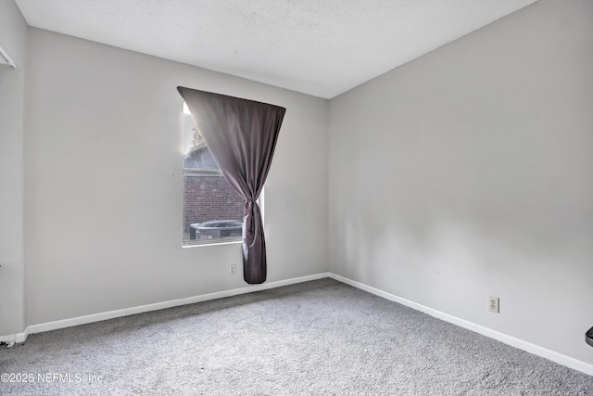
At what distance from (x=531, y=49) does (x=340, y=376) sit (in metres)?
2.61

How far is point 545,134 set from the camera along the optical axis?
202cm

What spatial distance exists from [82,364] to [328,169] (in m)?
3.18

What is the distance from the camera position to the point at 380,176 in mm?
3273

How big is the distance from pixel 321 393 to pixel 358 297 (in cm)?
167

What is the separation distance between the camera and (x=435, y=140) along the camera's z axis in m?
2.71

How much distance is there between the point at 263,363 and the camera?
1960 millimetres

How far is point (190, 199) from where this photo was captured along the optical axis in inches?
123

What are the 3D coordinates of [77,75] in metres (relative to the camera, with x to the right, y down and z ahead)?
(-1.89, -1.06, 2.51)

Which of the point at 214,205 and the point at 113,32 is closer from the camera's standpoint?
the point at 113,32

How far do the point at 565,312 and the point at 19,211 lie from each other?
3.94m

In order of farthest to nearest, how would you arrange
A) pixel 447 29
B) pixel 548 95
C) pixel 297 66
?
pixel 297 66 > pixel 447 29 > pixel 548 95

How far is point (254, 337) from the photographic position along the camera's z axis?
7.62 feet

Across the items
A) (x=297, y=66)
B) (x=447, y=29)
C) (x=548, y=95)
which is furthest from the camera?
(x=297, y=66)

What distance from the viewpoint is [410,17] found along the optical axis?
2244 mm

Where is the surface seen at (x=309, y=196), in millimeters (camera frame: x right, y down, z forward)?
(166, -25, 3861)

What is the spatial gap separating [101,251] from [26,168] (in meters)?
0.88

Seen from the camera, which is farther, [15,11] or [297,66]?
[297,66]

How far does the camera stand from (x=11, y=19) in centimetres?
203

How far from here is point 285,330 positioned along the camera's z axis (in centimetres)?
244

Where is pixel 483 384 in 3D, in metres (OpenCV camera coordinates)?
(1.11, 1.11, 1.74)

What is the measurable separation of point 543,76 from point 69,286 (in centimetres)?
403
